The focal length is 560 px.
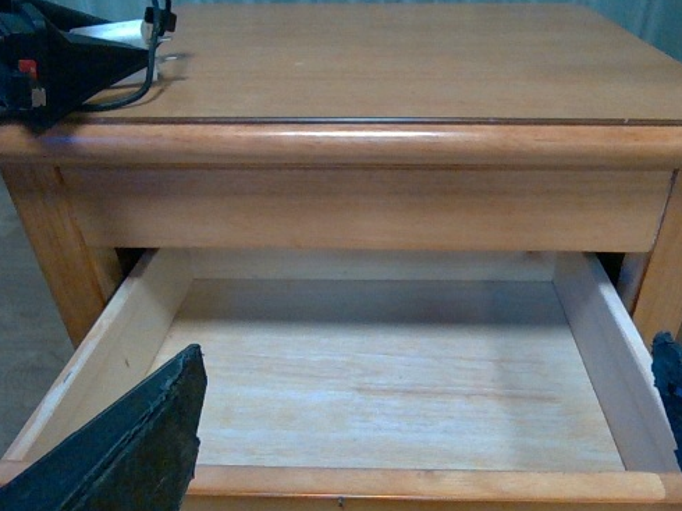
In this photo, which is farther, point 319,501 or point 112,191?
point 112,191

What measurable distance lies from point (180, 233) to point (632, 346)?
0.293m

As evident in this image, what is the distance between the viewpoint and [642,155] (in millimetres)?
299

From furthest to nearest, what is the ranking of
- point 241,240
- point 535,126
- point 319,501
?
point 241,240
point 535,126
point 319,501

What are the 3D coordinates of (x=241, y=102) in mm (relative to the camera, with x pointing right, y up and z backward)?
(-61, 94, -342)

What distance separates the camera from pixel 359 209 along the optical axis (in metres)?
0.345

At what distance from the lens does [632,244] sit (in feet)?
1.135

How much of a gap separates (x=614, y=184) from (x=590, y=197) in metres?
0.015

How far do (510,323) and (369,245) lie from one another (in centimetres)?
16.2

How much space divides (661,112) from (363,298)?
0.273 meters

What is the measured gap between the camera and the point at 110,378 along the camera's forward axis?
0.371m

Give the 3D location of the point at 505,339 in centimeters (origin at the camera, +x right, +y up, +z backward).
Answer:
(13.2, -6.6, -43.6)

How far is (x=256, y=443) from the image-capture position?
37.0 centimetres

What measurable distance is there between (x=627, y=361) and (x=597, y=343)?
4.7 centimetres

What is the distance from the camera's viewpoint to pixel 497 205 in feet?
1.097

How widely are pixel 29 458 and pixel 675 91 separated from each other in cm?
43.1

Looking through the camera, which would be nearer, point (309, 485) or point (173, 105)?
point (309, 485)

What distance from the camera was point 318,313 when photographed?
0.473m

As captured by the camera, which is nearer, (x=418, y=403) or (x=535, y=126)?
(x=535, y=126)

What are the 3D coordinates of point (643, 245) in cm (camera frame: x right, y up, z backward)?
(19.6, 0.6, -34.6)

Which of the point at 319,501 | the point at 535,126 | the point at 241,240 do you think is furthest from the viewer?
the point at 241,240

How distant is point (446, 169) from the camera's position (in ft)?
1.057

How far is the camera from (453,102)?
33.2cm
